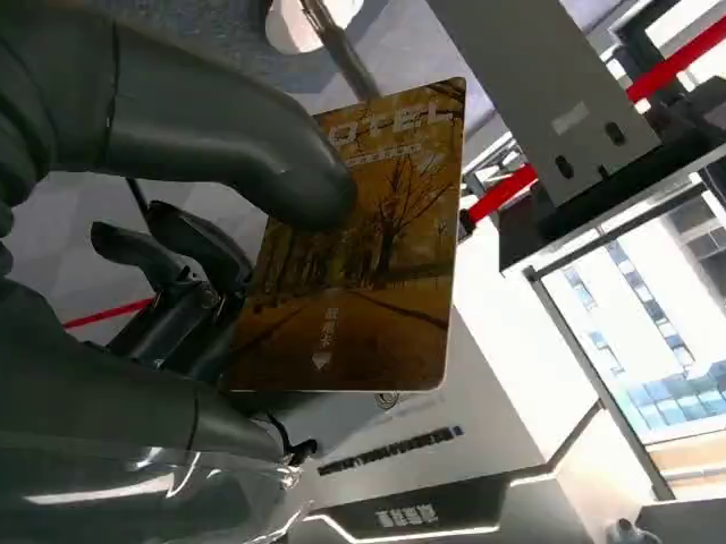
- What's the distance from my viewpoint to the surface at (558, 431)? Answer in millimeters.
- About 3021 mm
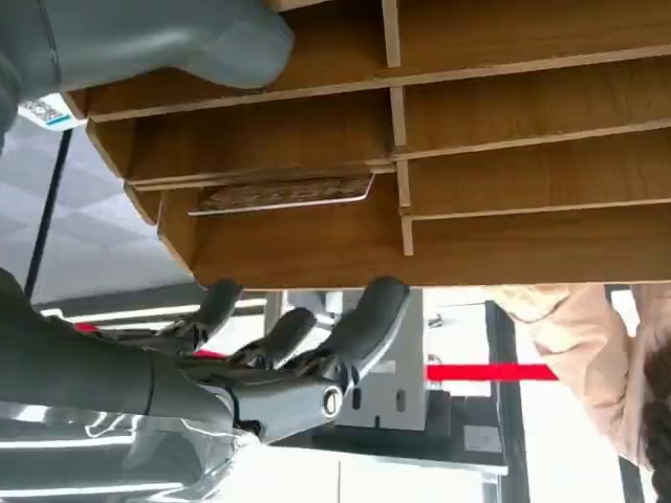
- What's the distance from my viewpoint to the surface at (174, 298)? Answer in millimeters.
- About 3381 mm
